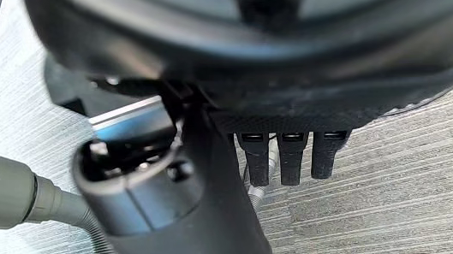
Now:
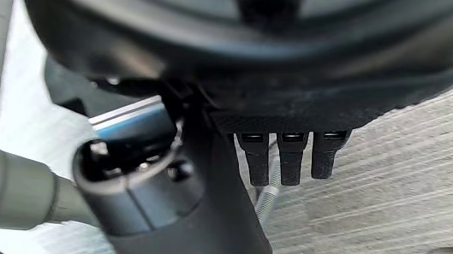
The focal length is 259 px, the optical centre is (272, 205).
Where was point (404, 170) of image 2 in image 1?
[384, 178]
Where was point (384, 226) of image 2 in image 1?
[363, 231]
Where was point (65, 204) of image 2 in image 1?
[44, 204]
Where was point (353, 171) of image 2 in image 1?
[336, 177]
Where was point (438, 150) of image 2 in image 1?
[416, 161]
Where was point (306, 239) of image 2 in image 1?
[288, 241]
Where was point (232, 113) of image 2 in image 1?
on the gripper
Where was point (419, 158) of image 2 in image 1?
[398, 167]
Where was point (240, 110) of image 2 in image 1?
on the gripper
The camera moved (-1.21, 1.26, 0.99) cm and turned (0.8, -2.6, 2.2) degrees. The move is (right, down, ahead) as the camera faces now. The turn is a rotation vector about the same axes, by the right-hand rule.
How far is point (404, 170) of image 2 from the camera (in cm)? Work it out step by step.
Match in image 1: (384, 178)
Lens distortion: small
Without the rotation = (384, 178) rotated by (-0.8, 2.6, -2.2) degrees = (397, 177)
Shift in x = 397 - 404 = -7 px, too small to triangulate
Estimated depth ~ 57.2 cm
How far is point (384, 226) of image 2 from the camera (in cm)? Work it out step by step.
Match in image 1: (363, 231)
Lens distortion: small
Without the rotation = (363, 231) rotated by (-0.8, 2.6, -2.2) degrees = (378, 231)
Shift in x = 378 - 384 = -6 px, too small to triangulate
Estimated depth ~ 57.6 cm
